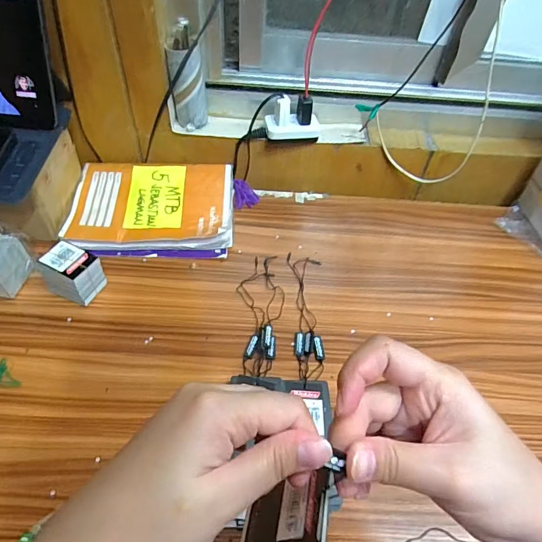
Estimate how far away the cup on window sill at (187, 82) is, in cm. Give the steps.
Endpoints: (182, 50), (194, 130)
Real size ≈ 10.4 cm
Apparent size = sqrt((194 - 182)^2 + (130 - 50)^2) = 81 px
Focal length ≈ 420 px
Distance = focal length * real size / apparent size = 420 * 10.4 / 81 = 53.9 cm
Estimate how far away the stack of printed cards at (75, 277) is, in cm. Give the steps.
Endpoints: (39, 258), (102, 289)
Real size ≈ 7.8 cm
Apparent size = sqrt((102 - 39)^2 + (289 - 258)^2) = 70 px
Distance = focal length * real size / apparent size = 420 * 7.8 / 70 = 46.8 cm
